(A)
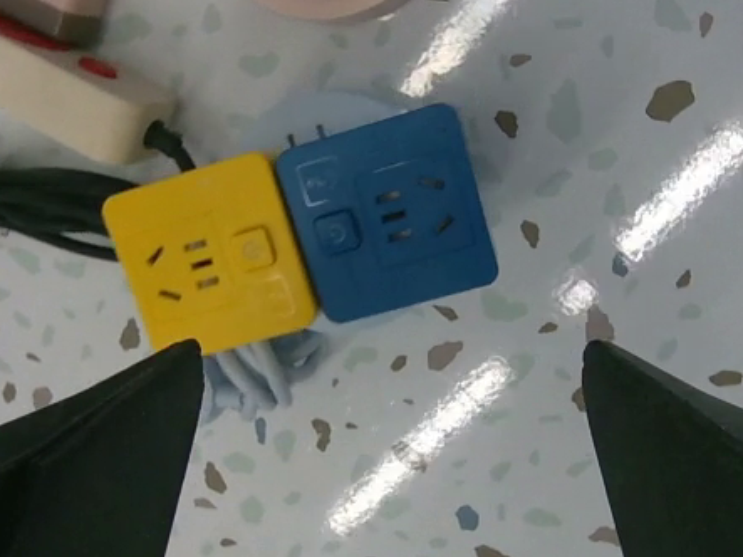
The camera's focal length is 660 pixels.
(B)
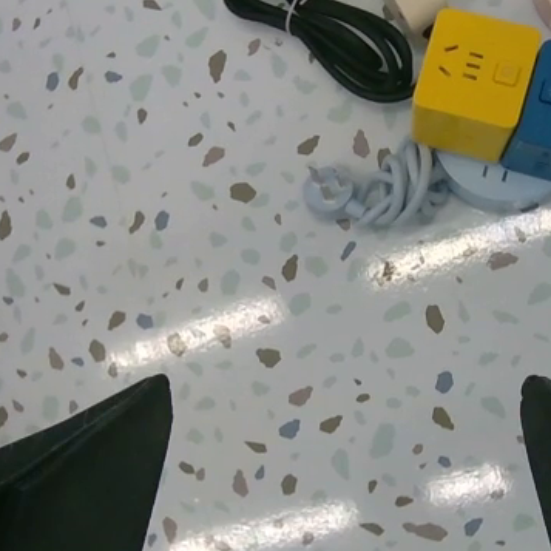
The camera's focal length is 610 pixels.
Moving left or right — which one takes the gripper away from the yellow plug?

left

